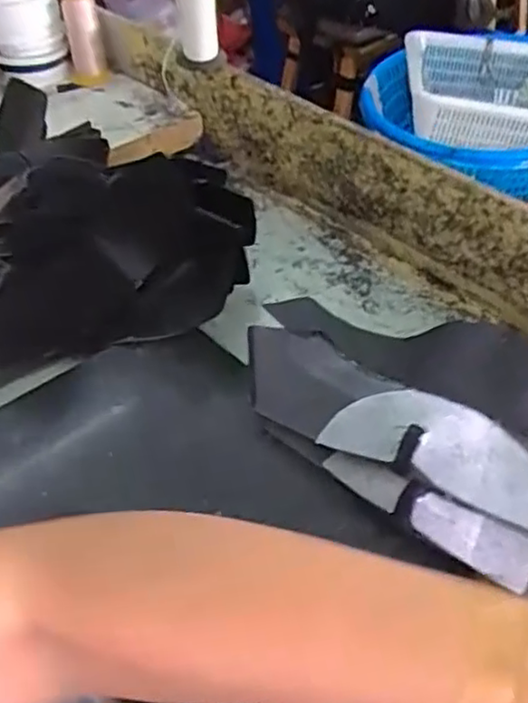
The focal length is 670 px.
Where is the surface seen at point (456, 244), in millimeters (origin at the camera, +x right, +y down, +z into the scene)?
(183, -101, 644)

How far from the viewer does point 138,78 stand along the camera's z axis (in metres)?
0.99

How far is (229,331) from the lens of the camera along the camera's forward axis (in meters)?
0.66

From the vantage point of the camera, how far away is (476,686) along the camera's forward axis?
0.660 feet

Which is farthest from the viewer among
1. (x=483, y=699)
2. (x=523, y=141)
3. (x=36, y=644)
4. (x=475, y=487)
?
(x=523, y=141)

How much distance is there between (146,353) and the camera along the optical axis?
0.58 meters

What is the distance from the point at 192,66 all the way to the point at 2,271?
1.223 ft

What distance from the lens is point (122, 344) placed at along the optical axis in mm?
585

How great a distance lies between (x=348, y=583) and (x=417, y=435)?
0.20 m

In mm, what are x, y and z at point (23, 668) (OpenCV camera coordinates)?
(-86, 114, 232)

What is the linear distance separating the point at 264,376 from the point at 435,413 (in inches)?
5.42

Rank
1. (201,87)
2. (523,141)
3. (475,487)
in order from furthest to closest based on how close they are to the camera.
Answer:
(523,141)
(201,87)
(475,487)

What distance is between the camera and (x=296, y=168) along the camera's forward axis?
785mm

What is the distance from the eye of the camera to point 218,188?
25.97 inches

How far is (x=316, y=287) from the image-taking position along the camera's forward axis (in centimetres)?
68.8

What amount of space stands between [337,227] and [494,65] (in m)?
1.04

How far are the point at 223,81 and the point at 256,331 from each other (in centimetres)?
43.5

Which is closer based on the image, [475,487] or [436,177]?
[475,487]

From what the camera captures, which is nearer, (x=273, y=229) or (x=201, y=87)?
(x=273, y=229)

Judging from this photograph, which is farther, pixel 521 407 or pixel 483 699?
pixel 521 407

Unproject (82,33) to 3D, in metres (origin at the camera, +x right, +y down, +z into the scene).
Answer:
(-0.254, -0.443, 0.968)

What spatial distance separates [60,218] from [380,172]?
319 millimetres

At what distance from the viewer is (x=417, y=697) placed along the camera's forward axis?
207 millimetres
